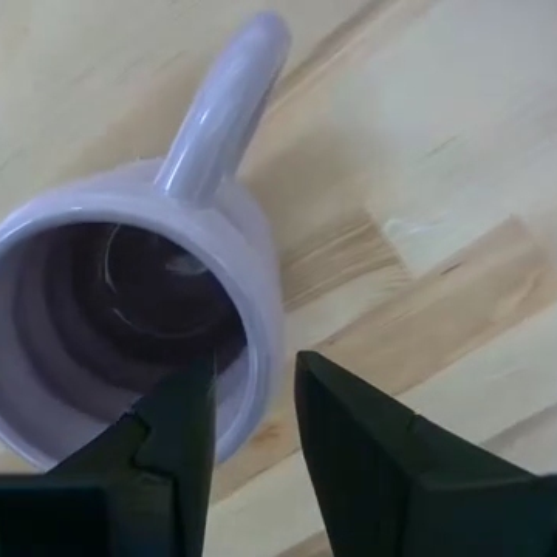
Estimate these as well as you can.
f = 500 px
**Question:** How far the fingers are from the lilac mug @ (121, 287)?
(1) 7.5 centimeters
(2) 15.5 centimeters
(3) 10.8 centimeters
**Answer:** 3

